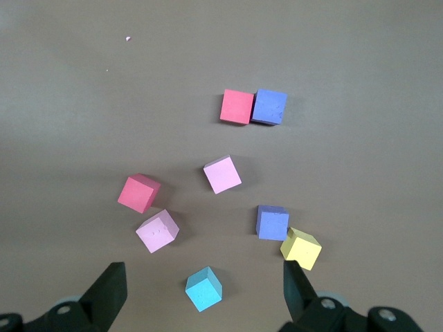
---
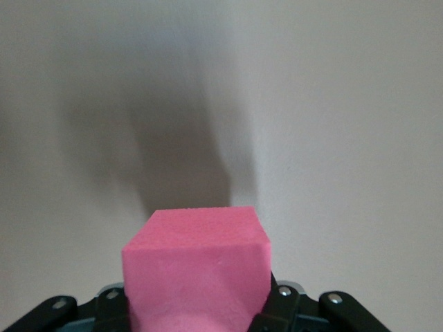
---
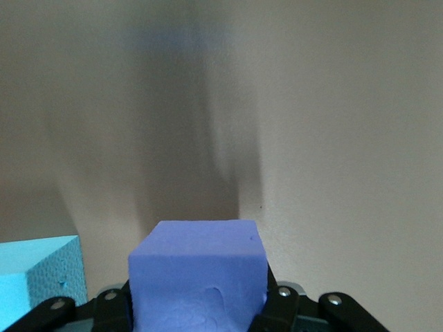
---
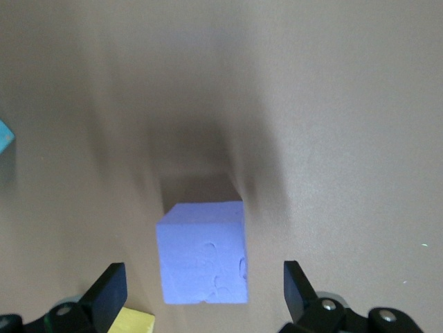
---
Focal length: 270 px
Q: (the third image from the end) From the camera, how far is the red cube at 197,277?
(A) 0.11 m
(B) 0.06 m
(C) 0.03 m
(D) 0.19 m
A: A
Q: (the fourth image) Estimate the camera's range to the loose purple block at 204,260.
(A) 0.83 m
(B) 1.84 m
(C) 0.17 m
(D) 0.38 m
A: C
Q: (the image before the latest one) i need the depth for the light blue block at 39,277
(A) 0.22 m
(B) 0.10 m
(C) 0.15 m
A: C
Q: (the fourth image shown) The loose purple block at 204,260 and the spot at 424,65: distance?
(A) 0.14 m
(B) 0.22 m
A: B
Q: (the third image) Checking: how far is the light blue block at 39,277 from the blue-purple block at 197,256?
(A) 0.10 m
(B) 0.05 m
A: A
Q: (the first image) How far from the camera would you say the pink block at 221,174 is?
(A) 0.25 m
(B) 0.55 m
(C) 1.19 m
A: B
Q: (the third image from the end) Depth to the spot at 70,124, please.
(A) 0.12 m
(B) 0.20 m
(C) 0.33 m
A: B
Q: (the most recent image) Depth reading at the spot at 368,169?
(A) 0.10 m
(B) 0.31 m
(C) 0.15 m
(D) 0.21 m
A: D
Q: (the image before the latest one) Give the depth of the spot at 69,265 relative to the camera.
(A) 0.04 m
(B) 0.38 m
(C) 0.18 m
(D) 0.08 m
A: C
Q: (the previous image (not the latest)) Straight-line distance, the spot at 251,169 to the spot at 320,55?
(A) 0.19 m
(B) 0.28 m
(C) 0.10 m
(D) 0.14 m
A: C
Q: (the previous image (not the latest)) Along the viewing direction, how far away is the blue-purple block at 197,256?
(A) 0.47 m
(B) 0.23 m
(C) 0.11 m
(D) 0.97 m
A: C
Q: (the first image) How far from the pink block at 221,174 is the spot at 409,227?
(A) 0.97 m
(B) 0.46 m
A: B
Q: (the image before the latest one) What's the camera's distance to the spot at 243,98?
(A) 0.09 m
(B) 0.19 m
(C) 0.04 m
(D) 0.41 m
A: B
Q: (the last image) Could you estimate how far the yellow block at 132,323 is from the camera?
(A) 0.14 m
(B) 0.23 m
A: B
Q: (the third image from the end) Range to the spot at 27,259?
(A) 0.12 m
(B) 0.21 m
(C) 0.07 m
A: B
